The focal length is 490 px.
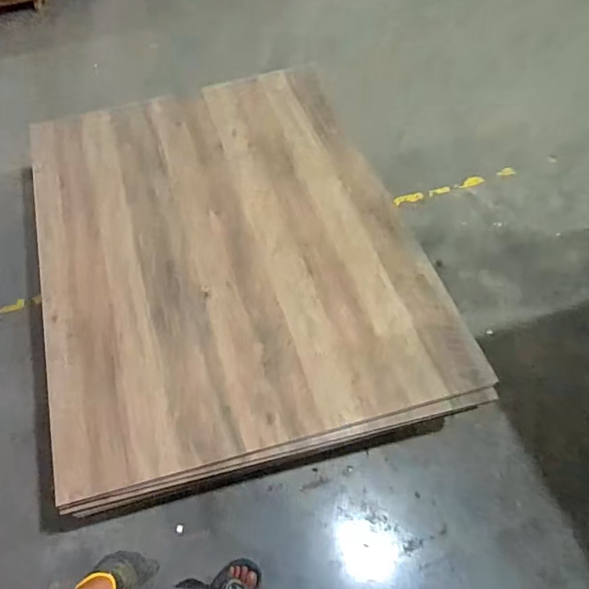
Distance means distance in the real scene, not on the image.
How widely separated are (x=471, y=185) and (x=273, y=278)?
1.221 meters

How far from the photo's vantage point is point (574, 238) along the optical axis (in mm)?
1998

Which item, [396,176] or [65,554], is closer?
[65,554]

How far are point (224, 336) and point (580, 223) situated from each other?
159.3cm

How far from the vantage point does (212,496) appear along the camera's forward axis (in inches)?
61.62

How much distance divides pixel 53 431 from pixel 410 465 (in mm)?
1113

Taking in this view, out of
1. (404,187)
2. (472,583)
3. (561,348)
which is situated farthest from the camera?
(404,187)

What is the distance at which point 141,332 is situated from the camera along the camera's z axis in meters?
1.389

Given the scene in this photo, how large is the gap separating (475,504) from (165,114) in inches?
68.95

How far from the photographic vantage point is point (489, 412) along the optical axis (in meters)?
1.723

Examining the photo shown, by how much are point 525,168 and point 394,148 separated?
0.549m

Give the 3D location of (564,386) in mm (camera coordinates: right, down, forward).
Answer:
(990, 342, 1959)

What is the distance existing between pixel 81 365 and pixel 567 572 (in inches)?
61.03

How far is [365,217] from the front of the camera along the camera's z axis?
173.4 centimetres

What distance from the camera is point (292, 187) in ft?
5.680

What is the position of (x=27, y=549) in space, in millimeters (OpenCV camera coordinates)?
(-856, 816, 1450)

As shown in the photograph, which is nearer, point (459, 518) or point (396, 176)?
point (459, 518)

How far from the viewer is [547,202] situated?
7.259ft

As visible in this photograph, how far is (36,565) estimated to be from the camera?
142.5cm

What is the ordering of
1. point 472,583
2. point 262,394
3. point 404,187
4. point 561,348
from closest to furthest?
1. point 262,394
2. point 472,583
3. point 561,348
4. point 404,187

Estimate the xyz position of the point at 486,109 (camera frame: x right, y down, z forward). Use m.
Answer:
(0.875, -0.861, 2.411)

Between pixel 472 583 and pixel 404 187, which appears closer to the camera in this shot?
pixel 472 583

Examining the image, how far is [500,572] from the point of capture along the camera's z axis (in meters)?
1.545
